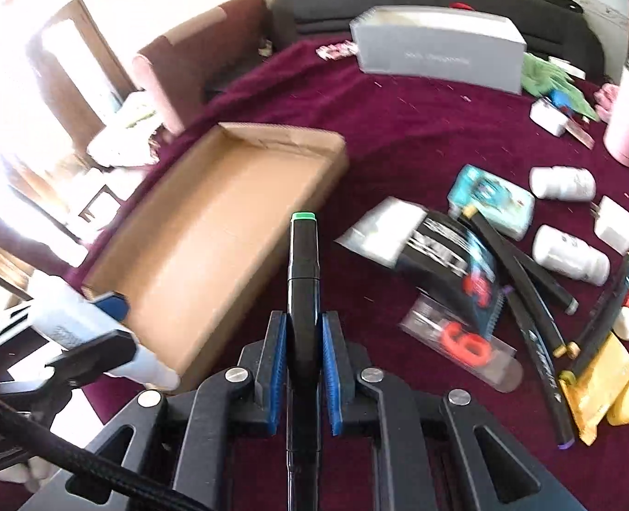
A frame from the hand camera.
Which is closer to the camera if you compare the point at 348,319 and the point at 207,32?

The point at 348,319.

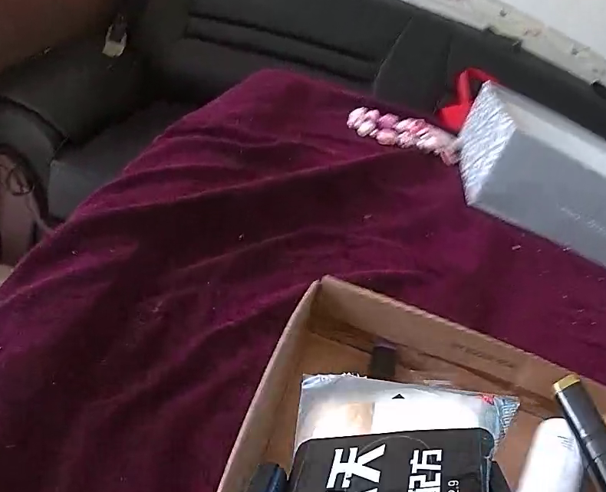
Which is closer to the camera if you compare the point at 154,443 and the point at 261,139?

The point at 154,443.

